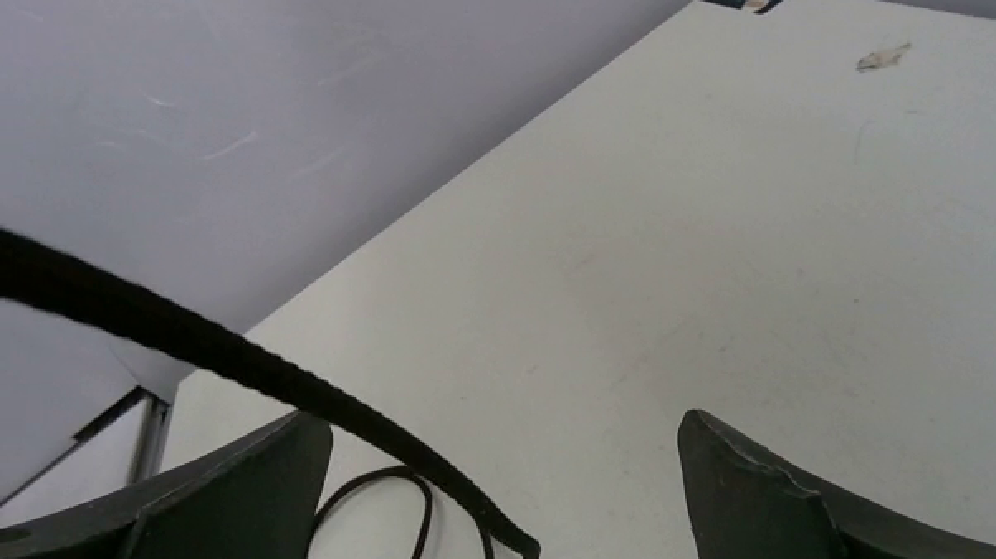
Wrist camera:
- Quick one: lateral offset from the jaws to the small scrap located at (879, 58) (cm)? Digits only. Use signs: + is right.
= 23.4
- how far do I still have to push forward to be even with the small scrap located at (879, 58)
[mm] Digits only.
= 337
